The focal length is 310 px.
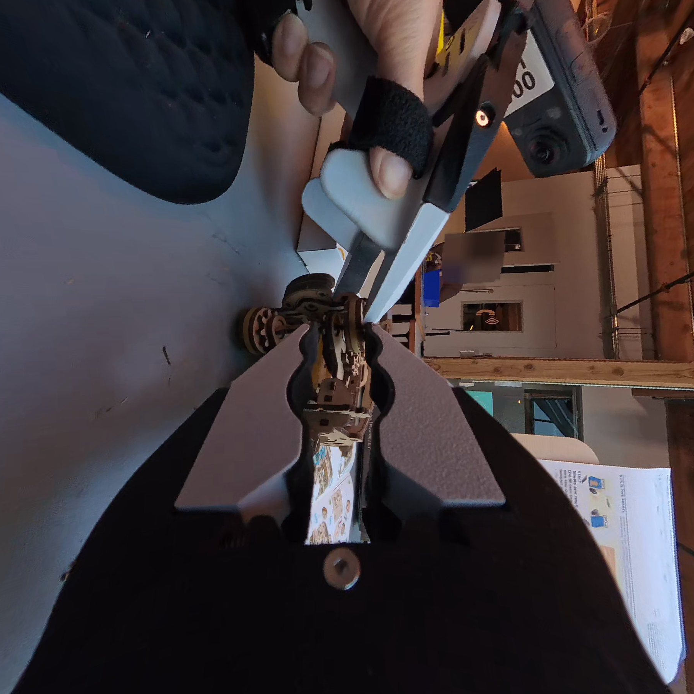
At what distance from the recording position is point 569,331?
168.01 inches

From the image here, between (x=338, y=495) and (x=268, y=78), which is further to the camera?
(x=338, y=495)

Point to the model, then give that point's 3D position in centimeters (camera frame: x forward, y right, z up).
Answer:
(336, 407), at (15.3, -0.5, -3.0)

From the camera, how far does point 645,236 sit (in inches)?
161.82

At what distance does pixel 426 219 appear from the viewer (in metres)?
0.14

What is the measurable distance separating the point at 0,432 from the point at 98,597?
0.200 feet

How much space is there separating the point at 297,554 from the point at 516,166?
20.147 ft

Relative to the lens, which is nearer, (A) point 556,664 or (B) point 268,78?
(A) point 556,664

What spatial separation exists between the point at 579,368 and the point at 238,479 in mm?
3059

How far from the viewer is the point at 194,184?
0.409 ft

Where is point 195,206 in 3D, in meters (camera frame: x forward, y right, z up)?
(0.143, -0.069, 0.064)

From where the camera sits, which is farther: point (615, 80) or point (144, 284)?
point (615, 80)

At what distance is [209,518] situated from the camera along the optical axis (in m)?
0.06

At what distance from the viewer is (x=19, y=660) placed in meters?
0.08

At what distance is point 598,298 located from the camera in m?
4.24

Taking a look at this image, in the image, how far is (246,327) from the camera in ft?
0.54

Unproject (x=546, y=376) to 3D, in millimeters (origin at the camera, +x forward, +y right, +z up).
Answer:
(2529, 1628, -245)

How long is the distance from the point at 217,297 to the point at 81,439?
8.3 cm
